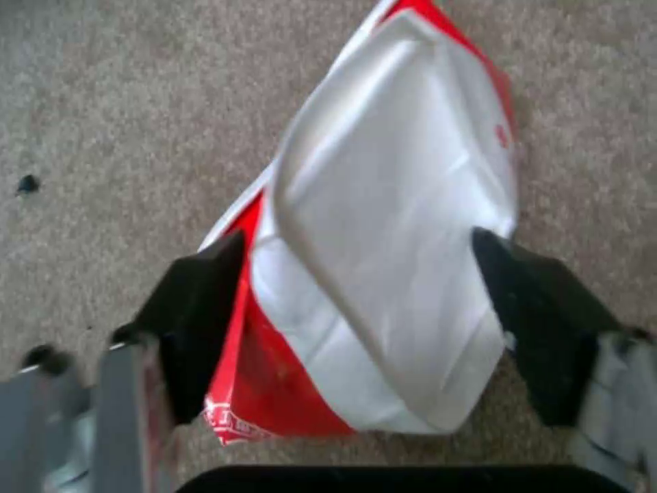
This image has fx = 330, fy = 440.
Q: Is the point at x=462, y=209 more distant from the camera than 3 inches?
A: Yes
